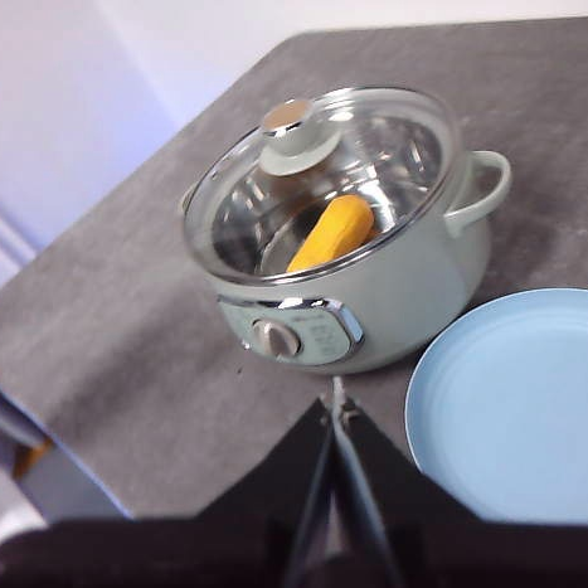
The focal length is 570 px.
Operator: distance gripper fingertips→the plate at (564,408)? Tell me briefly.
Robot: Roughly 31.4 cm.
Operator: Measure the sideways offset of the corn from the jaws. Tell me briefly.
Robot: Approximately 0.8 cm to the right.
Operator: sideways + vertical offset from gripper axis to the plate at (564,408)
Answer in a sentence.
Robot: The gripper should go 16.1 cm to the right and 14.3 cm down.
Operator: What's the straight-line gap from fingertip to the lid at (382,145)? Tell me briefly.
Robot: Something like 42.8 cm.
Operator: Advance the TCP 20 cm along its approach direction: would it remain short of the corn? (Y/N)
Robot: Y.
